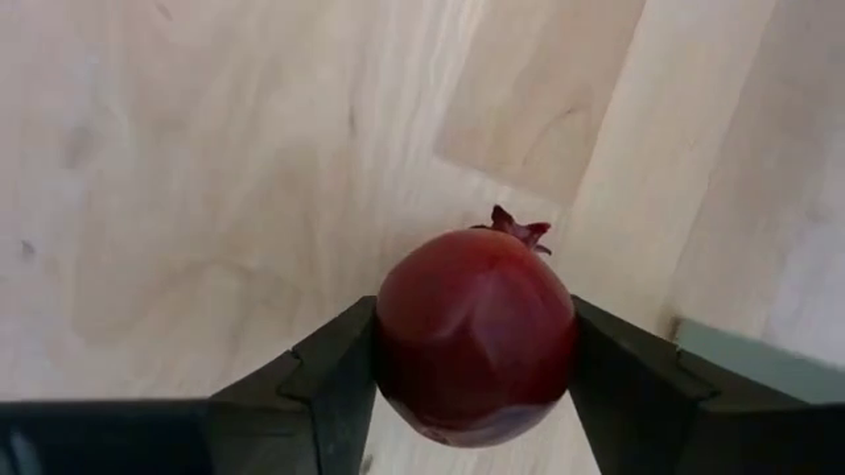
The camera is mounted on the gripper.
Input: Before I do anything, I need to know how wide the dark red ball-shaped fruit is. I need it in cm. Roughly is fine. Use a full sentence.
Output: A grasp on the dark red ball-shaped fruit requires a jaw opening of about 4 cm.
